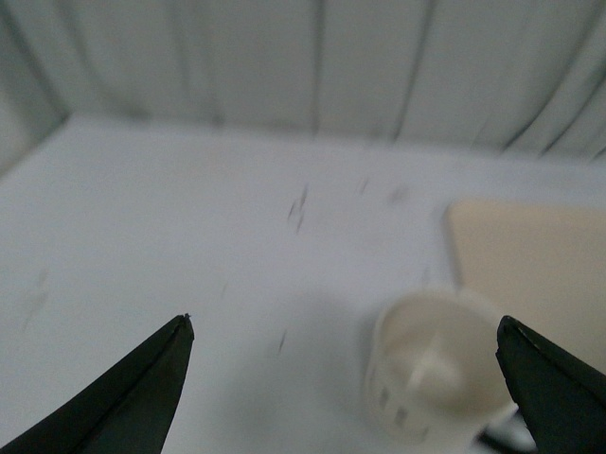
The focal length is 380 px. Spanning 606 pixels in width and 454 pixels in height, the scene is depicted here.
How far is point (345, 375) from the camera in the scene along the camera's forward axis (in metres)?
0.311

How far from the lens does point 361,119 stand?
1.793 ft

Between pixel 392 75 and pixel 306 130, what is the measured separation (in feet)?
0.493

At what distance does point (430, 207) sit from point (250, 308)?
25.5 cm

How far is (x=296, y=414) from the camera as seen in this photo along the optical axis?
11.32 inches

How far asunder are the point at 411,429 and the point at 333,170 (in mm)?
347

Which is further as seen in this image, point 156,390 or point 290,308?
point 290,308

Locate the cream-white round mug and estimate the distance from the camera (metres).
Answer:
(440,374), 0.308 metres

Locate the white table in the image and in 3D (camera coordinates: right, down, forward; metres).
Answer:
(190, 218), at (-0.133, -0.017, 0.450)

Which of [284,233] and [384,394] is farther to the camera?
[284,233]

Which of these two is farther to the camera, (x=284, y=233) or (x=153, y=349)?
(x=284, y=233)

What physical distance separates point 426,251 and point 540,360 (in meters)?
0.343

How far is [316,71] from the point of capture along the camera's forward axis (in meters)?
0.491

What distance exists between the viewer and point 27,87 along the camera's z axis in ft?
1.717

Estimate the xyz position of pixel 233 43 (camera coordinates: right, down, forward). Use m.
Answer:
(-0.087, -0.238, 0.472)

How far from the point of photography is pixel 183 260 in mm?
403

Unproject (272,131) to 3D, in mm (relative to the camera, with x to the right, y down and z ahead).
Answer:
(-47, -156, 584)

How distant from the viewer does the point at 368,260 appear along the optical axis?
1.327ft

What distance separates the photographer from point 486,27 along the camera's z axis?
1.393ft
